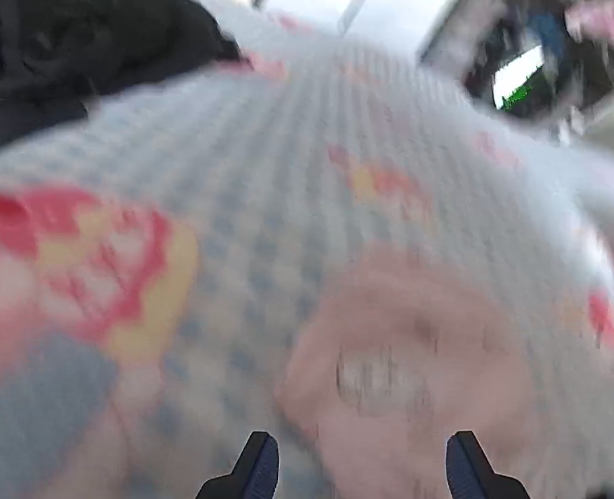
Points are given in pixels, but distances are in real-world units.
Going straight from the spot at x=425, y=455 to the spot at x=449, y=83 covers 131 cm.
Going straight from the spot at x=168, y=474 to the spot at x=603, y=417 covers 34 cm.
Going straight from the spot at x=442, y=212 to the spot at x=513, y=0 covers 192 cm.
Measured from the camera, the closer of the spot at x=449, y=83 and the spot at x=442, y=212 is the spot at x=442, y=212.
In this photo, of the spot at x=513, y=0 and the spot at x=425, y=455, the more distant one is the spot at x=513, y=0.
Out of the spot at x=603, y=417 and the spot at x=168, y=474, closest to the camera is the spot at x=168, y=474.
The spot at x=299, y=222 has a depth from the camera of 29 cm.
